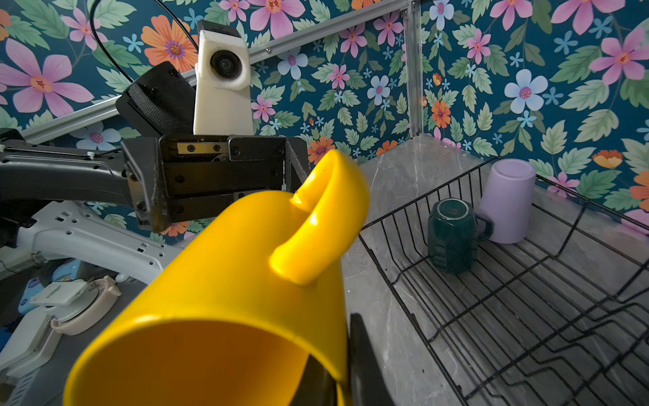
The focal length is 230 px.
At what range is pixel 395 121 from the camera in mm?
860

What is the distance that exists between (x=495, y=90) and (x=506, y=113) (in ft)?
0.20

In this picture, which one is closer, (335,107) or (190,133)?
(190,133)

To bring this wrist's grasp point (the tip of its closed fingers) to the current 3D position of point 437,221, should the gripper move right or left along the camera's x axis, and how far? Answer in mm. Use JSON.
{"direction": "right", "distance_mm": 160}

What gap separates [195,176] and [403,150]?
0.69 meters

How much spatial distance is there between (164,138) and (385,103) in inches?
29.18

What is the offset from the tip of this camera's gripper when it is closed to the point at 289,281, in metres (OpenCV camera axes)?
(-0.014, -0.026, -0.025)

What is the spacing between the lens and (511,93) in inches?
20.89

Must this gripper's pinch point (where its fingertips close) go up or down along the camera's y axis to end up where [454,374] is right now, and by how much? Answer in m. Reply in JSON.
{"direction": "down", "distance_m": 0.193}

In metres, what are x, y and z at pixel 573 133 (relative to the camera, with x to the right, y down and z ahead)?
(0.467, -0.117, 0.453)

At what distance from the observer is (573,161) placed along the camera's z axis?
1.546 ft

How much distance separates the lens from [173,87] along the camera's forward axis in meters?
0.23

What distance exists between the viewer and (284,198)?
110 millimetres

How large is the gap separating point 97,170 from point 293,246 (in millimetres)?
336

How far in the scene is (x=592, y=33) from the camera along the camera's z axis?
375 millimetres

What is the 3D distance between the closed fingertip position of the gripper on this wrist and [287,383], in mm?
35

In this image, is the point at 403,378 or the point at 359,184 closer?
the point at 359,184

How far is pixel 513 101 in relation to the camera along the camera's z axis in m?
0.53

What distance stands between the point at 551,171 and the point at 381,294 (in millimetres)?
469

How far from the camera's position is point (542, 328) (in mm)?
341

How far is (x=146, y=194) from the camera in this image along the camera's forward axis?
13.0 cm

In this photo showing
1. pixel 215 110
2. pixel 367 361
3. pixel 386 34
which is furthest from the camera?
pixel 386 34

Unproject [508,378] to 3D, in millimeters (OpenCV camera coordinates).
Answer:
(232, 236, 312)

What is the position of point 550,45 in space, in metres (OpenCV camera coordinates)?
(0.401, -0.269, 0.431)

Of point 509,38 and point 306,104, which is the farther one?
point 306,104

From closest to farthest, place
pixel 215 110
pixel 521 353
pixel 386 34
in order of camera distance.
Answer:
pixel 215 110 < pixel 521 353 < pixel 386 34

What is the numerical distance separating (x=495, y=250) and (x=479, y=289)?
0.299ft
